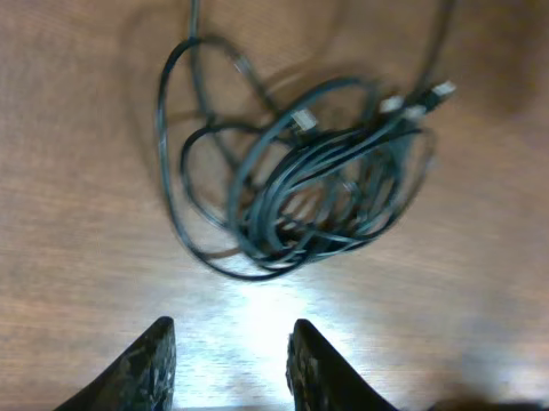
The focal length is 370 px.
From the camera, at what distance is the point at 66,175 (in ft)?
0.525

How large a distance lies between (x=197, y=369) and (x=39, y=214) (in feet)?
0.437

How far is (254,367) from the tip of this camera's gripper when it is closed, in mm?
170

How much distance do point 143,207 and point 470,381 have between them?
1.194ft

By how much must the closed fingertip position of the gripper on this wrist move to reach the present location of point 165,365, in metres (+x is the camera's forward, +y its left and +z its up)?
(-0.023, 0.013, 0.002)

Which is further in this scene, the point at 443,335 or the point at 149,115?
the point at 443,335

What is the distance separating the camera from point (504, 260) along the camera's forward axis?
32.7 cm

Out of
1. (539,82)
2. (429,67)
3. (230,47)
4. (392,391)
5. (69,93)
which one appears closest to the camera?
(69,93)

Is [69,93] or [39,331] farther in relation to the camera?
[39,331]

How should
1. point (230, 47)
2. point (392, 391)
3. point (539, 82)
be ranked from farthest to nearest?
1. point (392, 391)
2. point (539, 82)
3. point (230, 47)

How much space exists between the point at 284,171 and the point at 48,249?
12.0 centimetres

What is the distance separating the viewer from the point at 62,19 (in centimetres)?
14.1

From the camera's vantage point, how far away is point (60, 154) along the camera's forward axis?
15.6cm

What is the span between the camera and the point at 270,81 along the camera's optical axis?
0.614ft

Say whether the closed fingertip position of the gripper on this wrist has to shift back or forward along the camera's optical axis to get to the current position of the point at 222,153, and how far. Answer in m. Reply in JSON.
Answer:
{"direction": "forward", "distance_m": 0.094}

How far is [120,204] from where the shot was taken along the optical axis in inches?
6.89

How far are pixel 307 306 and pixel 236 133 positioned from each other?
0.127 m

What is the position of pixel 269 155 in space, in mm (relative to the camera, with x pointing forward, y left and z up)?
(201, 3, 27)

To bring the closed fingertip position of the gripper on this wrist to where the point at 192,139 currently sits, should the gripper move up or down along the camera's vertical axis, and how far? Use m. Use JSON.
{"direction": "up", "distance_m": 0.066}

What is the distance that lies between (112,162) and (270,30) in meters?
0.098

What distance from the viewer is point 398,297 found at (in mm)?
286

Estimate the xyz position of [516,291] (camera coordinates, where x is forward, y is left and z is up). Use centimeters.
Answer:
(35.2, -21.8, -7.8)

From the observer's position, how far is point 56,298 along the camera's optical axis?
0.176 meters

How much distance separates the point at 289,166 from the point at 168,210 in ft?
0.216

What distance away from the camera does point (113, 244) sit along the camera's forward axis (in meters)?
0.180

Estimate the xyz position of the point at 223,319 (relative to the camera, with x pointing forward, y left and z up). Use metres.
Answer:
(0.224, 0.031, -0.069)

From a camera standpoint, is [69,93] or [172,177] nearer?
[69,93]
